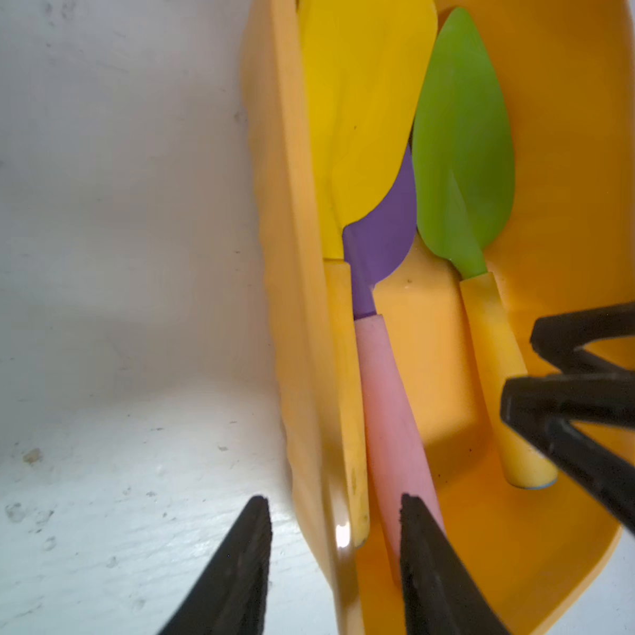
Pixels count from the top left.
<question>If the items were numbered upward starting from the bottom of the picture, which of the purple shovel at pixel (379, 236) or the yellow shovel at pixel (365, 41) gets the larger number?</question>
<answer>the yellow shovel</answer>
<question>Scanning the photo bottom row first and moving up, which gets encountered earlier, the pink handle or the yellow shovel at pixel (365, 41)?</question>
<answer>the pink handle</answer>
